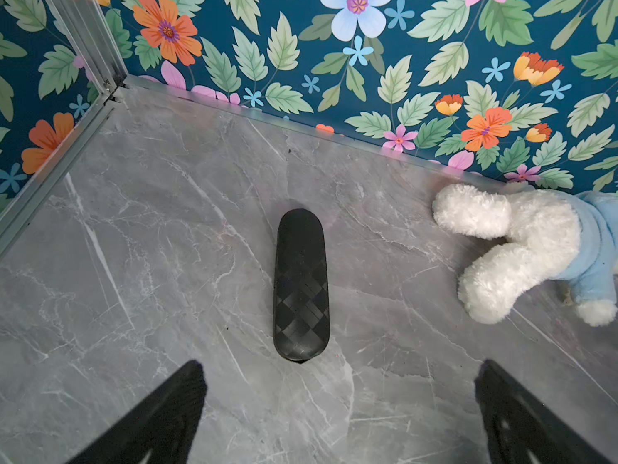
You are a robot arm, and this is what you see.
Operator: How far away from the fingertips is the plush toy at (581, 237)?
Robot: approximately 39.0 centimetres
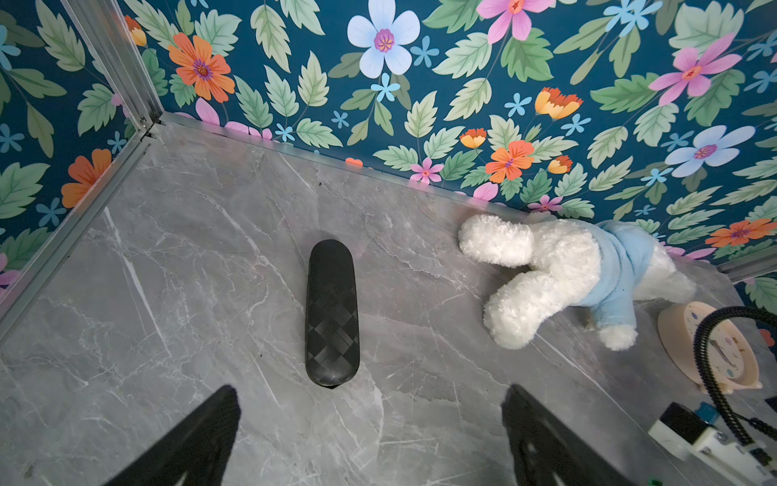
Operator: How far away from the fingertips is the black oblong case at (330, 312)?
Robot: approximately 22.2 centimetres
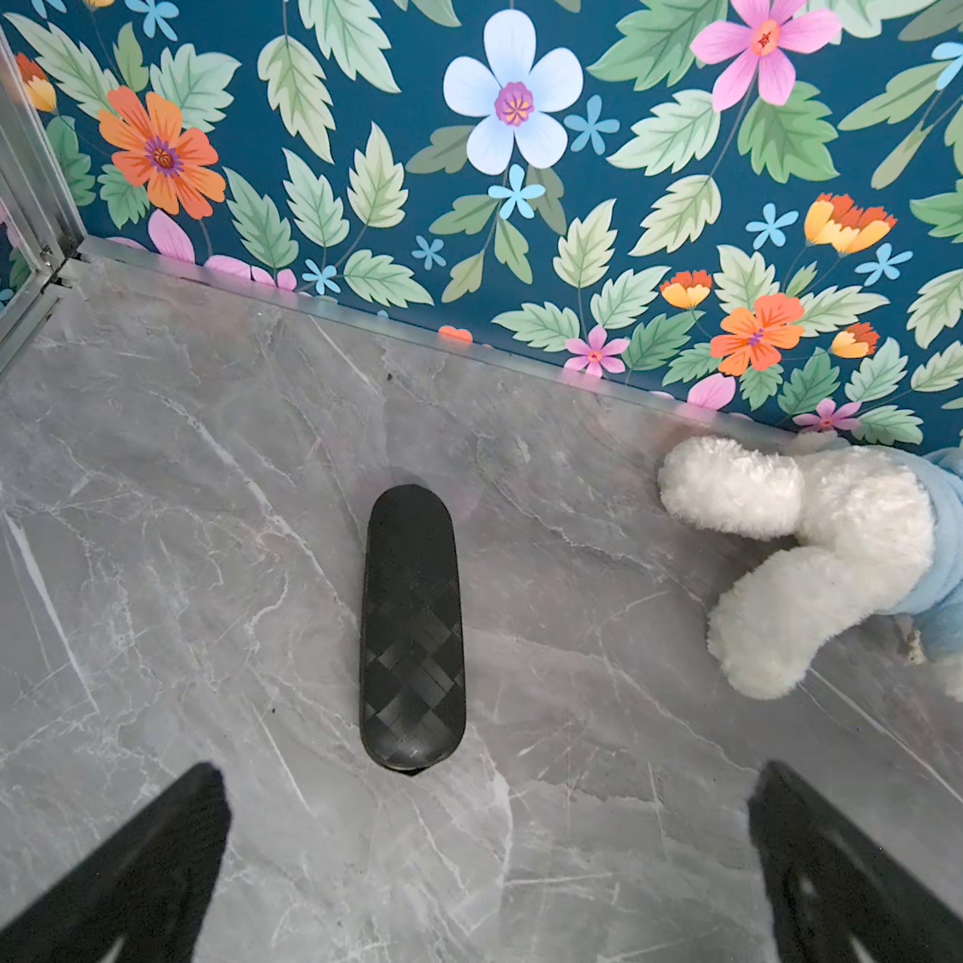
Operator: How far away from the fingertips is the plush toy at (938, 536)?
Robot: approximately 39.6 centimetres
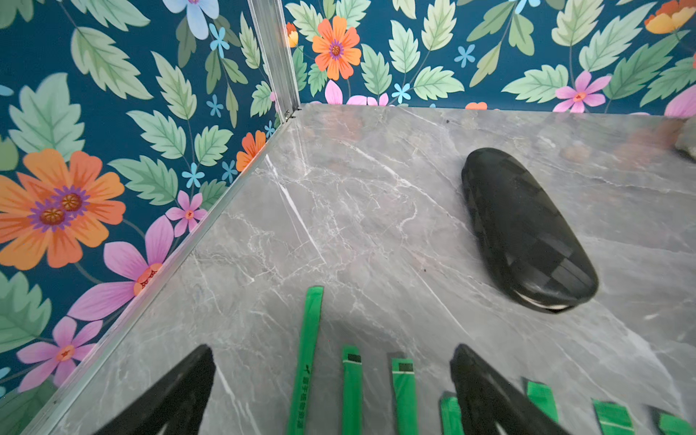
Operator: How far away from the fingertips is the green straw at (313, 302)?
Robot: approximately 11.2 centimetres
